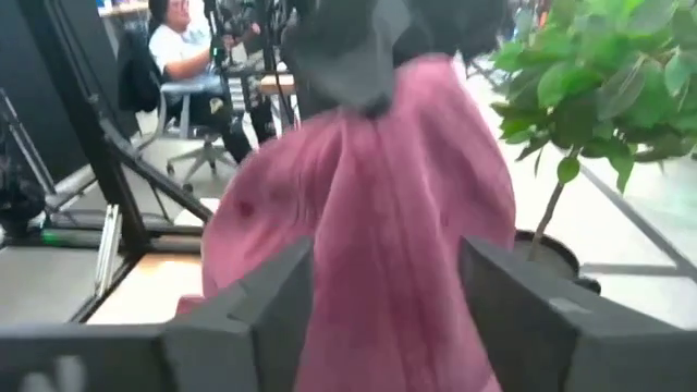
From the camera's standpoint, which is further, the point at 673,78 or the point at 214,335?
the point at 673,78

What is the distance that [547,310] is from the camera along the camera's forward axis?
65 mm

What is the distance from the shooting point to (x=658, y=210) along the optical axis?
7.508 feet

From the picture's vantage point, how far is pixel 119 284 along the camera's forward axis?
24.81 inches

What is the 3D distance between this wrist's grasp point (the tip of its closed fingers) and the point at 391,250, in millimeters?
13

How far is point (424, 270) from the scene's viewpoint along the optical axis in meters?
0.122

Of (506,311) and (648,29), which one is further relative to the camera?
(648,29)

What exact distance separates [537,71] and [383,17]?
0.213 m

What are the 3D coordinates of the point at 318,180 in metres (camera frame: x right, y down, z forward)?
(-0.012, -0.006, 0.144)

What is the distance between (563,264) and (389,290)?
49.7cm

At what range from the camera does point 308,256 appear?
98 millimetres

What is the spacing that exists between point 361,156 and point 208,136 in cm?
233.1

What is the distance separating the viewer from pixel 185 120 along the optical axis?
2.196m

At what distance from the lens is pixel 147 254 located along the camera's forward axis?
2.288ft

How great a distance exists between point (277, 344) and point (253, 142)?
2.546m

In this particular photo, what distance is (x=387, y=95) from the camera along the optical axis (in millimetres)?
145

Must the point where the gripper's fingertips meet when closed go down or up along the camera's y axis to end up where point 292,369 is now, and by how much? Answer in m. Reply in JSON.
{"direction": "down", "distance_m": 0.027}

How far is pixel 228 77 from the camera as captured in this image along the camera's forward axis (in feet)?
5.929

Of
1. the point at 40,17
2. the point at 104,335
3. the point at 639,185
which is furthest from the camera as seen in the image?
the point at 639,185

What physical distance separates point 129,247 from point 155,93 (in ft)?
6.055

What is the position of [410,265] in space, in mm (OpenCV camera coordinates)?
(21, 24, 121)

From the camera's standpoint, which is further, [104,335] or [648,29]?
[648,29]

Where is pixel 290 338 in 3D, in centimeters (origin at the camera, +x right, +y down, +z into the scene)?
(-1.4, 3.6, 8.9)

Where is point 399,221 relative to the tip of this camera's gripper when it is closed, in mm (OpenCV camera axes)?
(7, -10, 13)

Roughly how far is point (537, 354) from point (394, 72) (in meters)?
0.128

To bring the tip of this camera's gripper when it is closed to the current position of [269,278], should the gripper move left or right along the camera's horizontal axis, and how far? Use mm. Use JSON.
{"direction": "left", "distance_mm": 27}

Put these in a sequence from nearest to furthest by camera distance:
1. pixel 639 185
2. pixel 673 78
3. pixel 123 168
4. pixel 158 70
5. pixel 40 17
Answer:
pixel 673 78 → pixel 40 17 → pixel 123 168 → pixel 158 70 → pixel 639 185
